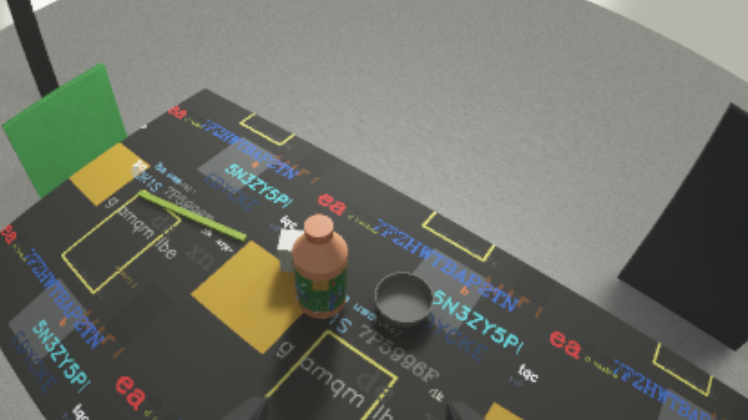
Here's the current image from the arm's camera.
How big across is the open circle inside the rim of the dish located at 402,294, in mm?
~69 millimetres
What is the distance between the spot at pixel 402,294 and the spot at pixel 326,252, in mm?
~145 millimetres
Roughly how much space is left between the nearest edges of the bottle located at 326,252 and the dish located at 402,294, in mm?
~35 millimetres
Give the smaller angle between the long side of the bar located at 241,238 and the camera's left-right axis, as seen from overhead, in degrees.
~23 deg
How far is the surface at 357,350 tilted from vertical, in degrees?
~90 deg
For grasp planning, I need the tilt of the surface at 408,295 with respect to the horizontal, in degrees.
~1 deg
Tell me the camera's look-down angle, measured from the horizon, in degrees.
~47 deg
